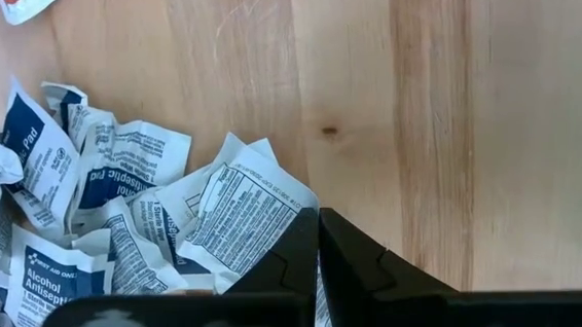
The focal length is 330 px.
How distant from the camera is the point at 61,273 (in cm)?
11.7

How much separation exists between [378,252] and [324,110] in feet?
0.194

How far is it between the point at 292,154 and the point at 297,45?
0.125 feet

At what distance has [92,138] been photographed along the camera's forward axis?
117 mm

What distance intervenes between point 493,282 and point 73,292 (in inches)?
6.07

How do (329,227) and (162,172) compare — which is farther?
(162,172)

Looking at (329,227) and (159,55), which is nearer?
(329,227)

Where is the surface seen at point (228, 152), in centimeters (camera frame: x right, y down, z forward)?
(-2.3, -0.4, 12.4)

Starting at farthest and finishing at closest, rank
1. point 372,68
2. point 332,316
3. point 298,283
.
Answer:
point 372,68 → point 332,316 → point 298,283

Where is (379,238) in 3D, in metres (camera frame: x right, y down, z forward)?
(0.034, 0.028, 0.127)

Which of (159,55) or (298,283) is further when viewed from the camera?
(159,55)

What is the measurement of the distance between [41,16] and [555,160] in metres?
0.189

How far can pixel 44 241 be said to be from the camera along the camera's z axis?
0.115m

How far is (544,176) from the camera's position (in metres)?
0.112

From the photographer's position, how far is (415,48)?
0.356 feet

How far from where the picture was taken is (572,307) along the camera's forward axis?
35mm

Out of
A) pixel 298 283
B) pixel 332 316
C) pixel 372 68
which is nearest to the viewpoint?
pixel 298 283

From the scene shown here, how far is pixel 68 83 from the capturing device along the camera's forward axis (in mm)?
128

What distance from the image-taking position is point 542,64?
104mm

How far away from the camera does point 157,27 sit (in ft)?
0.388

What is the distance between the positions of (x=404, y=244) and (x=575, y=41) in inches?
3.34

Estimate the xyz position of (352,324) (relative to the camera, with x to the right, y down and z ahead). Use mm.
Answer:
(13, 34, 70)

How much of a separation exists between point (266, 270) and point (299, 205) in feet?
0.179
